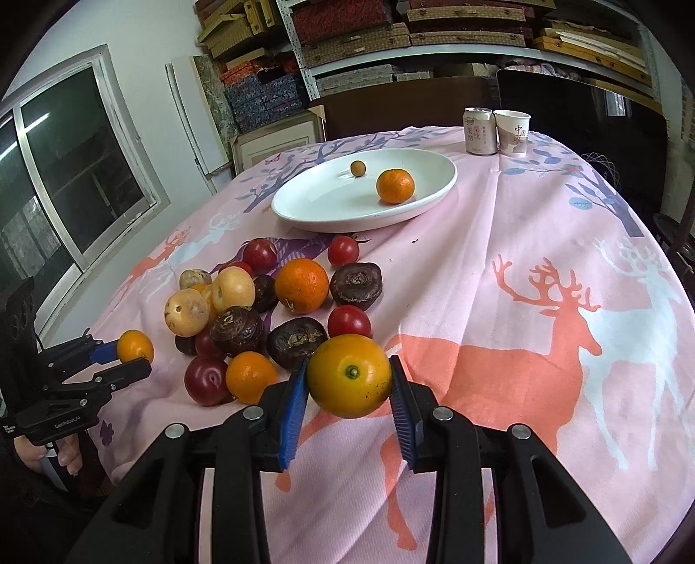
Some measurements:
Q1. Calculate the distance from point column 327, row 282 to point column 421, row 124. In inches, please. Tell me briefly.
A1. The distance from point column 327, row 282 to point column 421, row 124 is 47 inches.

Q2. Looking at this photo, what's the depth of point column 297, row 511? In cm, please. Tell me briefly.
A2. In this image, the depth of point column 297, row 511 is roughly 11 centimetres.

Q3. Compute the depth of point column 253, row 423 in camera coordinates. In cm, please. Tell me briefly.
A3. Point column 253, row 423 lies at roughly 7 centimetres from the camera.

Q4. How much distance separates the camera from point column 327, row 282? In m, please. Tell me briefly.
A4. The distance between the lens and point column 327, row 282 is 0.22 metres.

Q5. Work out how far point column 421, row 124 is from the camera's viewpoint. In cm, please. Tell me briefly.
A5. Point column 421, row 124 is at a depth of 104 centimetres.

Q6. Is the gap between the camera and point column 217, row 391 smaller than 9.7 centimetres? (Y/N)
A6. N

